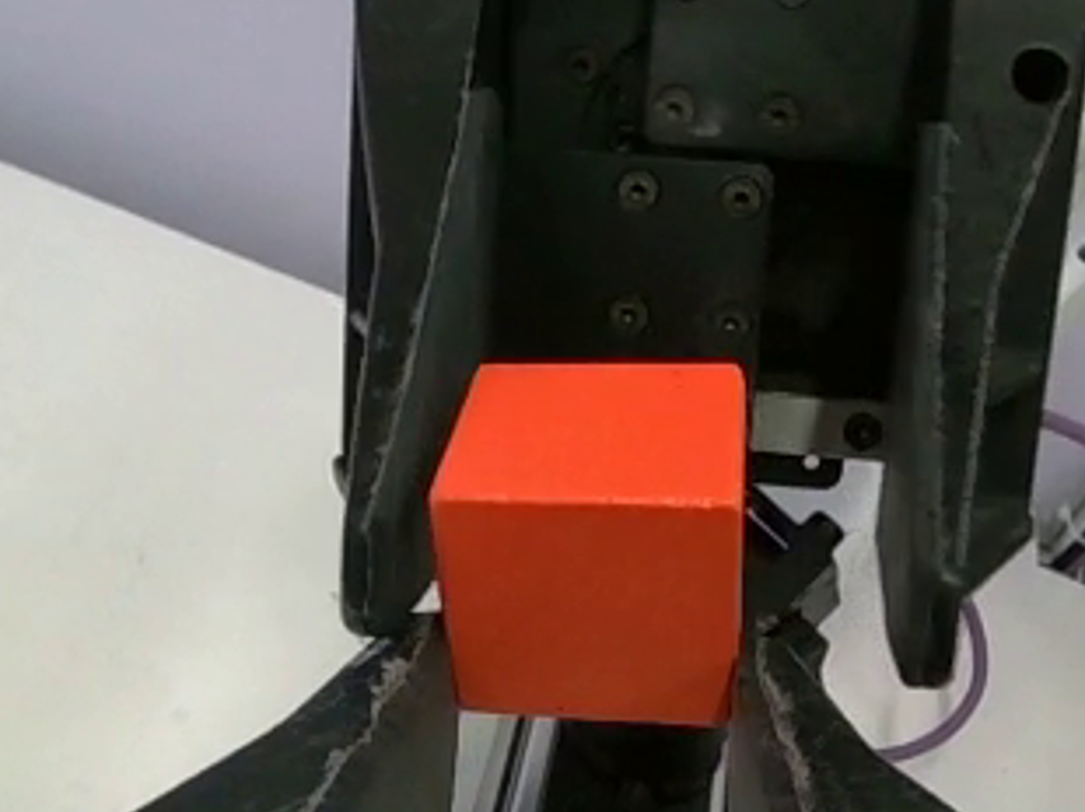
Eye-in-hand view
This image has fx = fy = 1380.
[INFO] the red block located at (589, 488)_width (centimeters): 3.0
